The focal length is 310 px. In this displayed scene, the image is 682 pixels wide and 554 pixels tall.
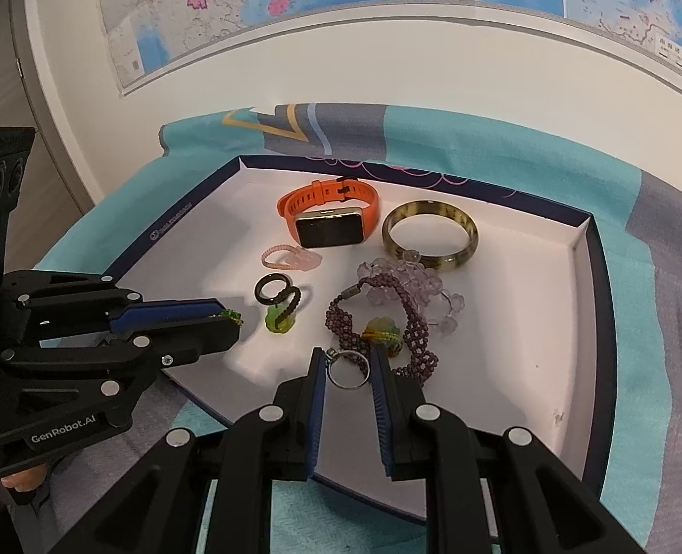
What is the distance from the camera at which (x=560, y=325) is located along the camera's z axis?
132 millimetres

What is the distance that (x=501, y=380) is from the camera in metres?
0.120

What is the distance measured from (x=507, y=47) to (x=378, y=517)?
0.322m

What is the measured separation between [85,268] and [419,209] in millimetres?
335

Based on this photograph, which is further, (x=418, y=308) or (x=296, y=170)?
(x=296, y=170)

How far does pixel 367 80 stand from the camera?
10.24 inches

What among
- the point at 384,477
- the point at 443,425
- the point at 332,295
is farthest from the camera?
the point at 332,295

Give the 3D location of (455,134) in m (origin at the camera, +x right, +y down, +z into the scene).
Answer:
(0.102, -0.129, 0.239)

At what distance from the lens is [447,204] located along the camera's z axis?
7.67 inches

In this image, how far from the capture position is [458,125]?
235 mm

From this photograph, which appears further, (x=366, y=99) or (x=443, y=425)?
(x=366, y=99)

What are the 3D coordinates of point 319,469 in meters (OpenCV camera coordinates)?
(-0.009, 0.080, 0.107)

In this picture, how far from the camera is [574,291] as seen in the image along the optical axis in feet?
0.470

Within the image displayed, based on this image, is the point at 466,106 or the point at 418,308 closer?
the point at 418,308

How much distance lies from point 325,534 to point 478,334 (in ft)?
0.384

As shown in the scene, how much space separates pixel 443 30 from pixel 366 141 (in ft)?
0.460

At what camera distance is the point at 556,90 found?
0.172m

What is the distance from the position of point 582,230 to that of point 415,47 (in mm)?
209

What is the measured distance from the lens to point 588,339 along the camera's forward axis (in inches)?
4.46

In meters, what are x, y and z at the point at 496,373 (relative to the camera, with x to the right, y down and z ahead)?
(0.072, 0.045, 0.123)

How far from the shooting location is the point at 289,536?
3.49 inches

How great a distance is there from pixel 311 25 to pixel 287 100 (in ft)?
0.337

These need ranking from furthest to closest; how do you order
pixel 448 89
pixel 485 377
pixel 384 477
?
pixel 448 89 → pixel 485 377 → pixel 384 477
